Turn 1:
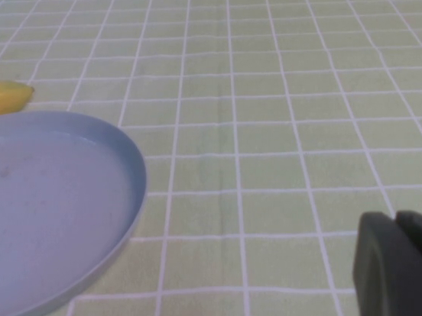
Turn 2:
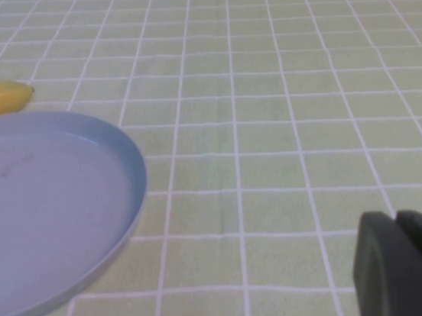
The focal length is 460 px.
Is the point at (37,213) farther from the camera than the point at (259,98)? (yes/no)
no
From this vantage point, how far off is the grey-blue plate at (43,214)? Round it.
31 centimeters
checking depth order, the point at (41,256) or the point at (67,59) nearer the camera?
the point at (41,256)
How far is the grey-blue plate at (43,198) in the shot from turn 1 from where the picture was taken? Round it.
32 centimeters
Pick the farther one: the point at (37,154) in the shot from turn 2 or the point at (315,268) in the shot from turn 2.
the point at (37,154) in the shot from turn 2
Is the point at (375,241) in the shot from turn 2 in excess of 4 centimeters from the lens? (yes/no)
yes
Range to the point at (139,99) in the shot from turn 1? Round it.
42 centimeters
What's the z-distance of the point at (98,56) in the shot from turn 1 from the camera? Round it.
48 centimeters
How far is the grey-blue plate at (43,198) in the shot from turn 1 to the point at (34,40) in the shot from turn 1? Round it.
26 centimeters
